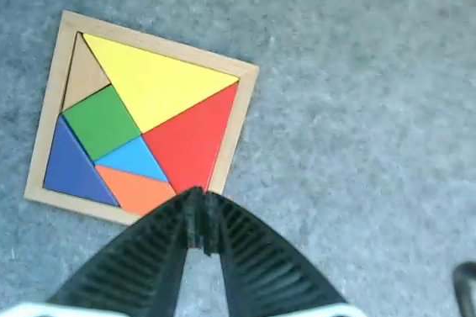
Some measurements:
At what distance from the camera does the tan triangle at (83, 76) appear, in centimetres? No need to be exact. 23 centimetres
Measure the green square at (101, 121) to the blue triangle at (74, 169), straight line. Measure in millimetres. 35 millimetres
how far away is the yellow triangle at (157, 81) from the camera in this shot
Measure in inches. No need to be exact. 9 inches
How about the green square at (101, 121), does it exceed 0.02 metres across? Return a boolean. True
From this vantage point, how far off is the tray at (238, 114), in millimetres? 234 millimetres
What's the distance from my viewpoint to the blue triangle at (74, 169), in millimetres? 236 millimetres
